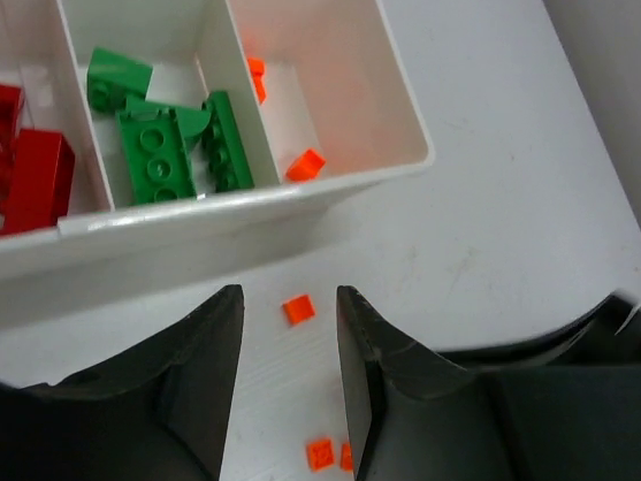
- viewer distance to the point at <53, 7>: 8.5 inches
- the point at <397, 215> to the point at <406, 104> depth separation: 3.7 inches
- the point at <142, 269> depth estimate: 10.3 inches
- the point at <299, 419> camera depth: 11.2 inches
- the point at <272, 84> z distance from camera: 13.1 inches
- the point at <59, 334> camera depth: 9.2 inches
- the point at <299, 419> distance from the point at <397, 215>: 6.8 inches
